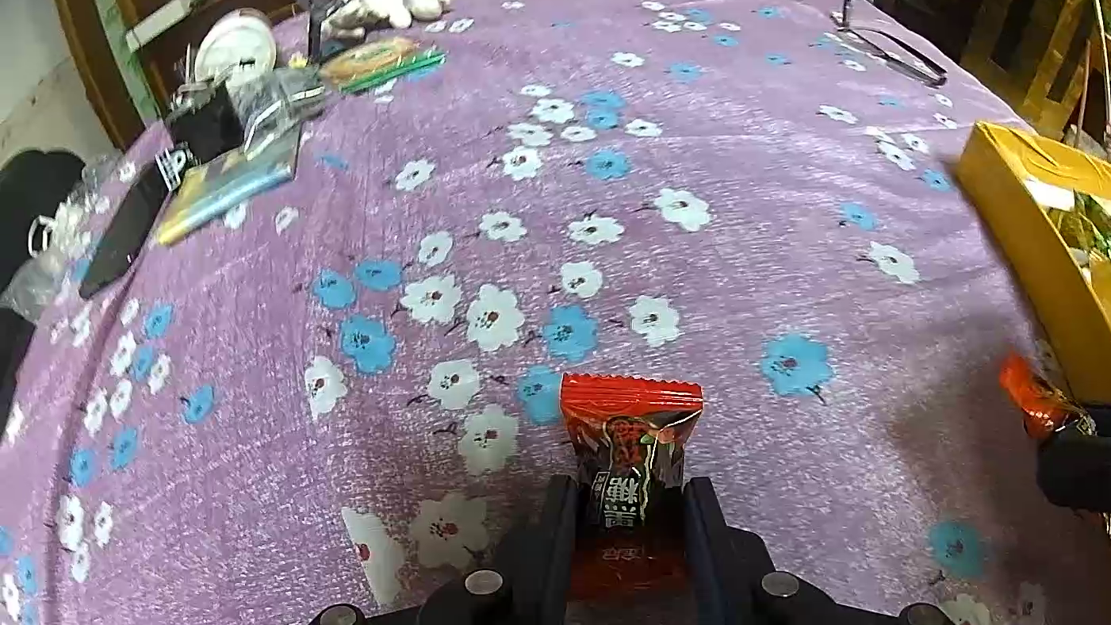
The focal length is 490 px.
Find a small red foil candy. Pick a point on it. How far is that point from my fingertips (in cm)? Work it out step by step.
Where the fingertips would meet: at (626, 489), depth ≈ 13.1 cm
Small red foil candy: at (627, 425), depth ≈ 12.1 cm
Forward = object depth - fingertip depth = 12.1 - 13.1 = -1.0 cm
Right of the fingertips ≈ 0.0 cm
Down from the fingertips ≈ -1.9 cm
Total distance = sqrt(forward^2 + right^2 + down^2) = sqrt((-1.0)^2 + 0.0^2 + (-1.9)^2) = 2.1 cm
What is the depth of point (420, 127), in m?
0.241
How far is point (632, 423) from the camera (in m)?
0.121
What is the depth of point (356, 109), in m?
0.260
